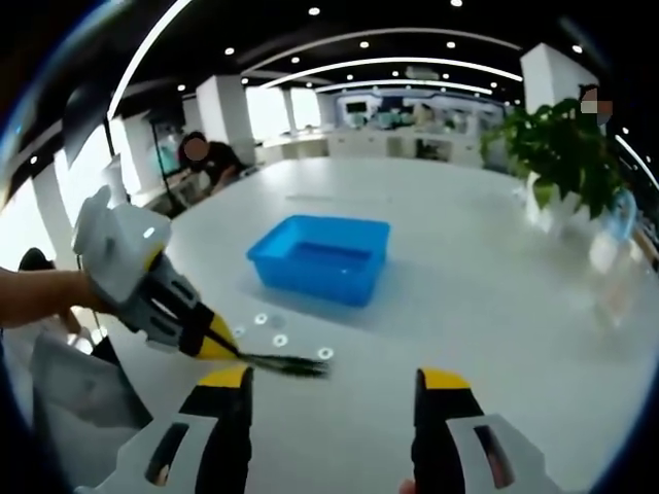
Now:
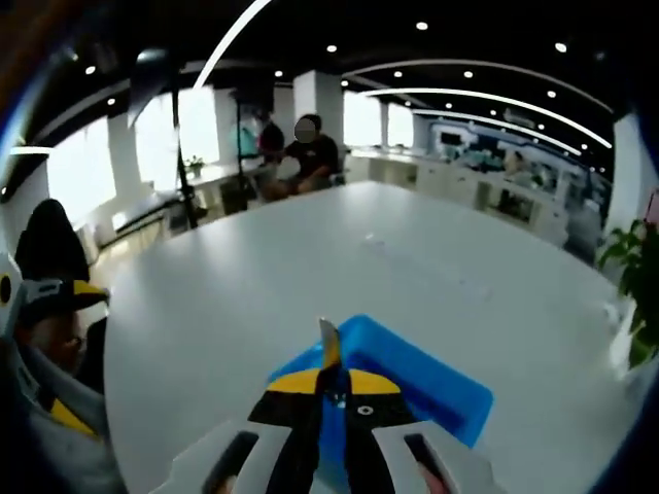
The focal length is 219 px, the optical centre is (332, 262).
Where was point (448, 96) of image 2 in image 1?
[347, 68]
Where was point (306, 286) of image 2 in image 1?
[255, 229]
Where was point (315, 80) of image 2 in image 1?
[217, 85]
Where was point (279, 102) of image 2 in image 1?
[189, 113]
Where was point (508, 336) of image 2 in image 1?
[410, 215]
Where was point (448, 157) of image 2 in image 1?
[357, 125]
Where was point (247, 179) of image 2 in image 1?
[175, 195]
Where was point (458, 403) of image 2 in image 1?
[375, 244]
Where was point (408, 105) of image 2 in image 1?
[310, 86]
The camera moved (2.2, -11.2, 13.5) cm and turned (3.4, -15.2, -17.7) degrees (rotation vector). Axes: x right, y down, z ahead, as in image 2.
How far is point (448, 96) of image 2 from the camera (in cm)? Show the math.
Match in image 1: (347, 68)
Lens distortion: too large to triangulate
Depth by eye ≈ 334.4 cm
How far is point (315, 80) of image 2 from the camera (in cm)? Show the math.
Match in image 1: (217, 85)
Lens distortion: too large to triangulate
Depth by eye ≈ 257.1 cm
